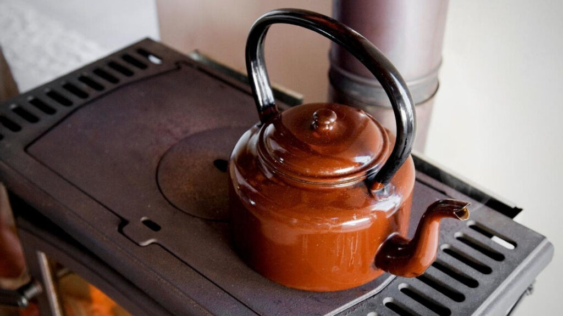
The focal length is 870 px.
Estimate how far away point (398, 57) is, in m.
0.954
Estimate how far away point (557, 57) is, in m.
1.008
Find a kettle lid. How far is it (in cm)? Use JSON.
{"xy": [323, 142], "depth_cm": 79.9}
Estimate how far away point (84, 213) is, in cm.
92.5
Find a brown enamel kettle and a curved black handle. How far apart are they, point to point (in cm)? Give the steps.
Brown enamel kettle: pixel (327, 180), depth: about 78.1 cm
Curved black handle: pixel (354, 49), depth: about 75.0 cm
Difference in the image plane: about 11.5 cm
Depth difference = 78.1 - 75.0 = 3.1 cm
Distance = sqrt(difference in the image plane^2 + depth difference^2) = sqrt(11.5^2 + 3.1^2) = 11.9 cm
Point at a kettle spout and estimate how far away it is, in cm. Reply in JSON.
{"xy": [422, 241], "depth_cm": 78.4}
